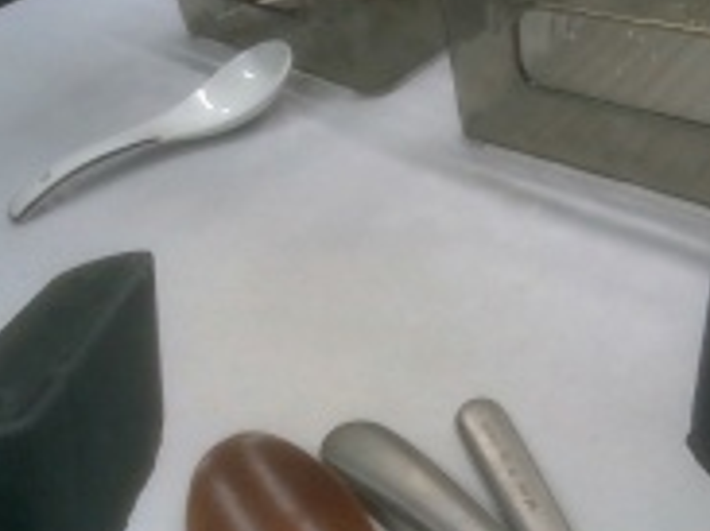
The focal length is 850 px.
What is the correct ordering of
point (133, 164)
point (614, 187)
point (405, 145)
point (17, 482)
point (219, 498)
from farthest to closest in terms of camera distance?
1. point (133, 164)
2. point (405, 145)
3. point (614, 187)
4. point (219, 498)
5. point (17, 482)

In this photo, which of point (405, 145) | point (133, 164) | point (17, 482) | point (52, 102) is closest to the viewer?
point (17, 482)

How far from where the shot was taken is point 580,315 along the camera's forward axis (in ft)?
0.806

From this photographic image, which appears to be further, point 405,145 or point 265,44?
point 265,44

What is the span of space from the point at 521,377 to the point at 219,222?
0.135 meters

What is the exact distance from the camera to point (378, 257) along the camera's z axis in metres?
0.282

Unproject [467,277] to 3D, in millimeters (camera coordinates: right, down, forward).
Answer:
(36, 4, 268)

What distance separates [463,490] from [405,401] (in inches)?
1.44

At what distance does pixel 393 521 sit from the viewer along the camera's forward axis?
205 mm

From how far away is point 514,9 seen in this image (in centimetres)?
26.7

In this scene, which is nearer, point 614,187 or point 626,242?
point 626,242

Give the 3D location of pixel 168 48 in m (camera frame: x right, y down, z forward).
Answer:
(-0.097, -0.113, 0.437)

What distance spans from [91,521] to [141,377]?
1.7 cm

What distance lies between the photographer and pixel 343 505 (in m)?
0.196

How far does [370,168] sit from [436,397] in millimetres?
115

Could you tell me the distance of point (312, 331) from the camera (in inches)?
10.33

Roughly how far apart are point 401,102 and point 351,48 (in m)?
0.031

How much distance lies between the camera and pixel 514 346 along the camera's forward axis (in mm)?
242

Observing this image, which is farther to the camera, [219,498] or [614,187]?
[614,187]

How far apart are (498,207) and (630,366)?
81 mm

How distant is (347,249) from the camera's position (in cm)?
28.9

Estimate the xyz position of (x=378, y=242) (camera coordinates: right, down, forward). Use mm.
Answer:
(8, -8, 288)

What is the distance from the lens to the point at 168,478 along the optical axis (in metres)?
0.231
